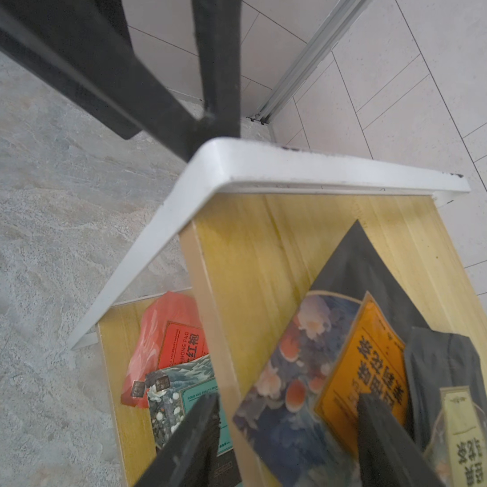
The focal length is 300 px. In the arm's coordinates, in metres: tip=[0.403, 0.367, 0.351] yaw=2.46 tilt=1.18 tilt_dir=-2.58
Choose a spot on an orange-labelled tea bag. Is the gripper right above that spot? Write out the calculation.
Orange-labelled tea bag: at (339, 368)
Spot straight below the gripper: (288, 407)
Error right in the picture ≈ 0.007 m
Error up in the picture ≈ 0.009 m
Picture right, in the arm's axes = (cos(yaw), sin(yaw)) = (cos(2.46), sin(2.46)) = (-0.777, 0.630)
Picture up, in the arm's axes = (-sin(yaw), cos(yaw)) = (-0.630, -0.777)
Move = error right × picture right + error up × picture up = 0.007 × (-0.777, 0.630) + 0.009 × (-0.630, -0.777) = (-0.011, -0.003) m
New position = tip + move = (0.403, 0.367) + (-0.011, -0.003) = (0.392, 0.364) m
Distance to move = √((-0.011)² + (-0.003)²) = 0.011 m
Lined up (within 0.02 m)? 0.011 < 0.02, so yes
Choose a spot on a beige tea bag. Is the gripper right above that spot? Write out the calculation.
Beige tea bag: at (467, 433)
Spot straight below the gripper: (288, 407)
Error right in the picture ≈ 0.079 m
Error up in the picture ≈ -0.004 m
Picture right, in the arm's axes = (cos(yaw), sin(yaw)) = (cos(2.46), sin(2.46)) = (-0.777, 0.630)
Picture up, in the arm's axes = (-sin(yaw), cos(yaw)) = (-0.630, -0.777)
Move = error right × picture right + error up × picture up = 0.079 × (-0.777, 0.630) + (-0.004) × (-0.630, -0.777) = (-0.059, 0.053) m
New position = tip + move = (0.403, 0.367) + (-0.059, 0.053) = (0.344, 0.420) m
Distance to move = √((-0.059)² + 0.053²) = 0.079 m
Lined up (within 0.02 m)? 0.079 ≥ 0.02, so no
